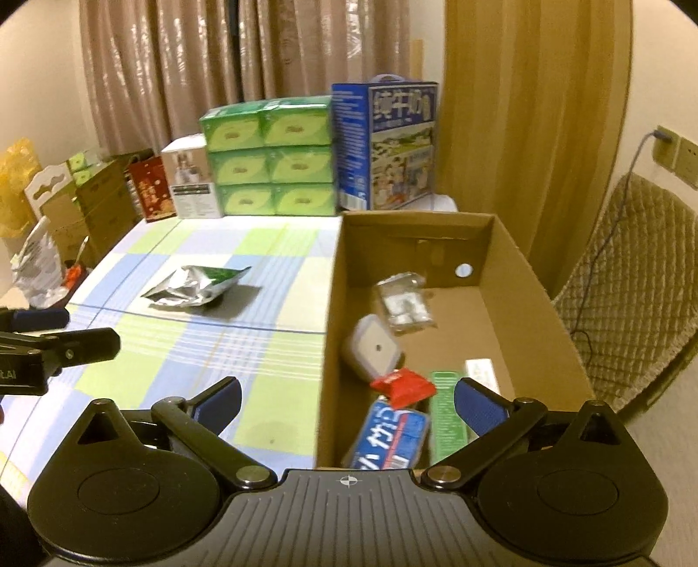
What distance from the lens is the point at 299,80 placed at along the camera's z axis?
1.248m

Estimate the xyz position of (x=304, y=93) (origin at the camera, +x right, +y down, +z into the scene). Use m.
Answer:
(-0.199, -0.965, 1.283)

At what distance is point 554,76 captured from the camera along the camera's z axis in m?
0.501

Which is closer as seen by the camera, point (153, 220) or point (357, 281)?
point (357, 281)

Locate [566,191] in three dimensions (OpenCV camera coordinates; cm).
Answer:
(58.5, -29.6, 69.3)

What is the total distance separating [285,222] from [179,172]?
0.932 feet

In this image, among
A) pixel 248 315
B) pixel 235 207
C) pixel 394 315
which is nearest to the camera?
pixel 394 315

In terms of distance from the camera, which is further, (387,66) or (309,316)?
(387,66)

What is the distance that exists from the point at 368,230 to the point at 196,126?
1529 mm

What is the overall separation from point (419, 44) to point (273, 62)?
2.561 feet

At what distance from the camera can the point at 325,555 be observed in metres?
0.038

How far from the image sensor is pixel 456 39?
0.496 metres

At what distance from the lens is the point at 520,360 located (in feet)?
1.118

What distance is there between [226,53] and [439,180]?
48.72 inches

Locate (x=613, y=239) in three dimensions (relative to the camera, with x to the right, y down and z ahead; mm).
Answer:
(642, -152, 585)

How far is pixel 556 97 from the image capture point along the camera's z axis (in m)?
0.534

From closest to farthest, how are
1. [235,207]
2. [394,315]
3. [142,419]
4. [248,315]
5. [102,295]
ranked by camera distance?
[142,419]
[394,315]
[248,315]
[102,295]
[235,207]

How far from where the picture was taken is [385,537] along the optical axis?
0.042m

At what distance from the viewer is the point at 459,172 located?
706 millimetres

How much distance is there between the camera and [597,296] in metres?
0.640

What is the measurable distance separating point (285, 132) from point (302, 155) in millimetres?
57

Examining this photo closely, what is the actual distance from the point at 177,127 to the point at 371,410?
175.5 centimetres

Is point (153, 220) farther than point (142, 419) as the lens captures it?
Yes
